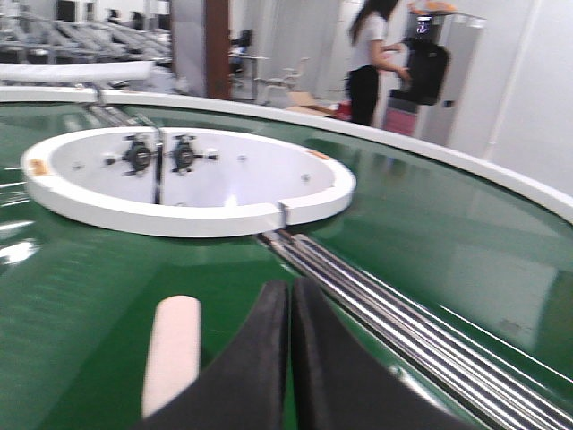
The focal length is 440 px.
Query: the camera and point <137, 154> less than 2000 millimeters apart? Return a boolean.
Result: true
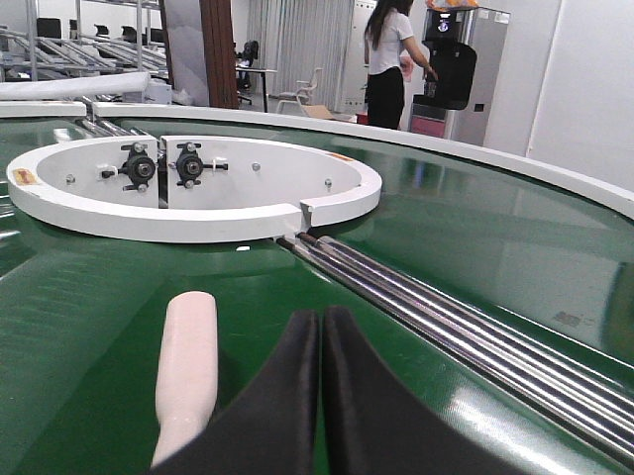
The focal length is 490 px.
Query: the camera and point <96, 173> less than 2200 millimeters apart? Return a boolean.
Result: true
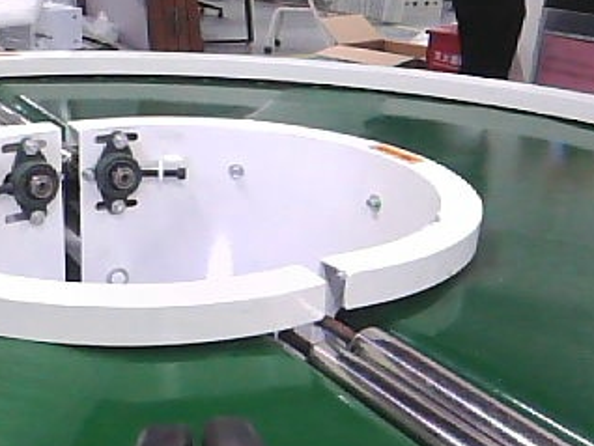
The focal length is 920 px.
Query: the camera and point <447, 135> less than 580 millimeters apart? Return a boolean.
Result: false
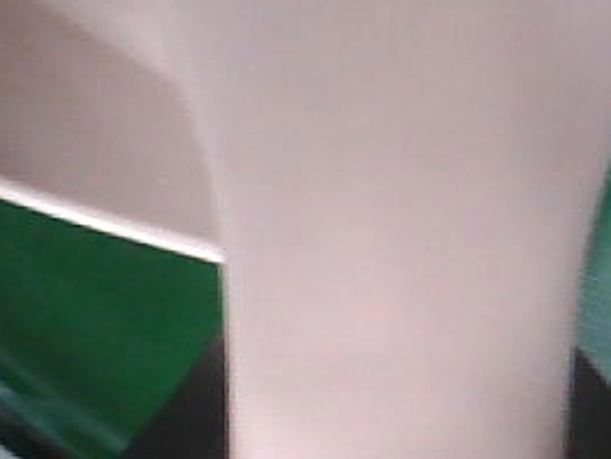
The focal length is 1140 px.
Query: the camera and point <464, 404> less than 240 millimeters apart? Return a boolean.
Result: true
